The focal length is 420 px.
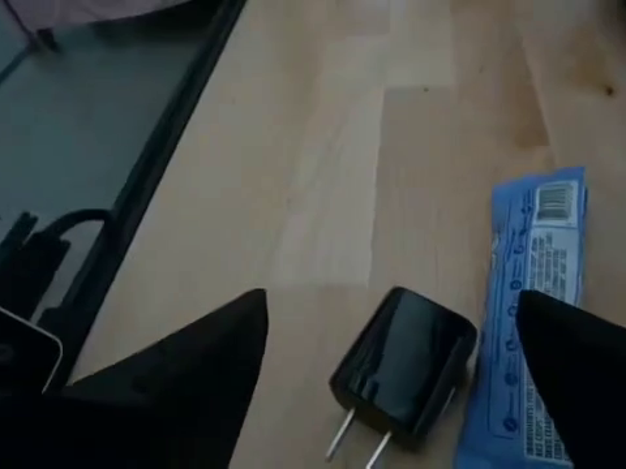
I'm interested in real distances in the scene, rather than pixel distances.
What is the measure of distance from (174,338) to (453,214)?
14.4 cm

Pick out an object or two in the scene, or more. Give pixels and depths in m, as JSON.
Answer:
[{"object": "small black wall charger", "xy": [404, 365], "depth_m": 0.122}, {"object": "blue snack wrapper", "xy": [511, 267], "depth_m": 0.149}]

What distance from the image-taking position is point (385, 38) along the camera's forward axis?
0.939ft

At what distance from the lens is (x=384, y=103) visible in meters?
0.245

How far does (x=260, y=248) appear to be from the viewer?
0.198 m

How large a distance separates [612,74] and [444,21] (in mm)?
115

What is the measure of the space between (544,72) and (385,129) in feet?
0.335

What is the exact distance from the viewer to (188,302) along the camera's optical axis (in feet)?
0.616

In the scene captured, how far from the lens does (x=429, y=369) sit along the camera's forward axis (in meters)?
0.121

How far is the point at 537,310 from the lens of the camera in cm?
9.0

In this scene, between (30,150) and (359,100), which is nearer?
(359,100)

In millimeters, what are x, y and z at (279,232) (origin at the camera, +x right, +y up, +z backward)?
(-15, 1, -202)

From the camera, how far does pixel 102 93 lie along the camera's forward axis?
6.308 ft

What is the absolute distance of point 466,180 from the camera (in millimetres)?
199

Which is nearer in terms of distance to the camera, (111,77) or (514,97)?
(514,97)

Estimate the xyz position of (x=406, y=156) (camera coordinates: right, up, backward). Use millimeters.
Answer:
(48, 40, -215)

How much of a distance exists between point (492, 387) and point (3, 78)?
2.668 m

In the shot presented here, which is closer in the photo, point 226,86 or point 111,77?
point 226,86
